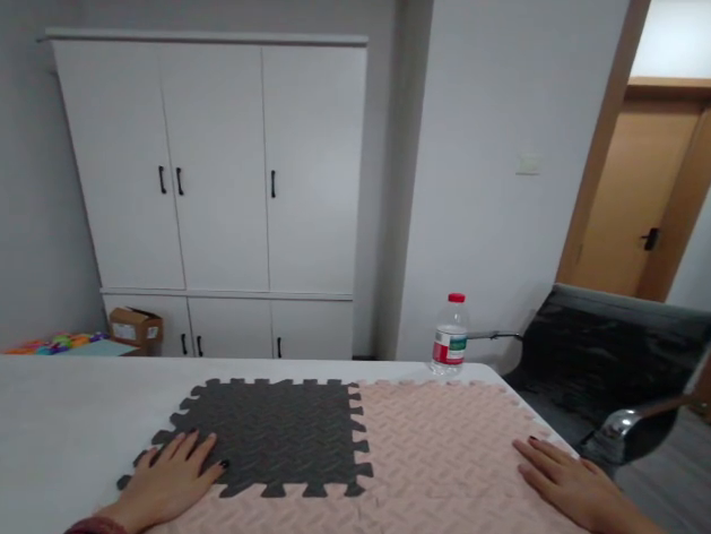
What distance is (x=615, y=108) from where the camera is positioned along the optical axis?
1268mm

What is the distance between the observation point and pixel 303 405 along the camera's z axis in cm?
58.1

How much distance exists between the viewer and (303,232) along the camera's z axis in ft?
4.79

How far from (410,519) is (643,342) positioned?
1.02 metres

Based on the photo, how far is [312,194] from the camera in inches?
55.07

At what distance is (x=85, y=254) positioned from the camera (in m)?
1.49

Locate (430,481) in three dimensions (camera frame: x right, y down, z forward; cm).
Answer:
(9.2, 35.1, 40.9)

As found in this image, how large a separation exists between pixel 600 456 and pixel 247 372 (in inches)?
30.85

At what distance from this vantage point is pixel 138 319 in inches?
55.38

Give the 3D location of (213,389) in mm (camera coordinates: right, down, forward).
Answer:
(-270, 308, 633)

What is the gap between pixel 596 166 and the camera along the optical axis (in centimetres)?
138.2

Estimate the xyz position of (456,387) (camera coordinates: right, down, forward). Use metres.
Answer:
(0.196, 0.311, 0.669)

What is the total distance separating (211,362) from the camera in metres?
0.77

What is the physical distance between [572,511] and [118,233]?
1763mm

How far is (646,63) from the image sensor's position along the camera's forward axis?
2.90m

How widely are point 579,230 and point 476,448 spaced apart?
136.2 cm

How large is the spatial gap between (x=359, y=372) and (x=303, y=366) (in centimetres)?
12.8
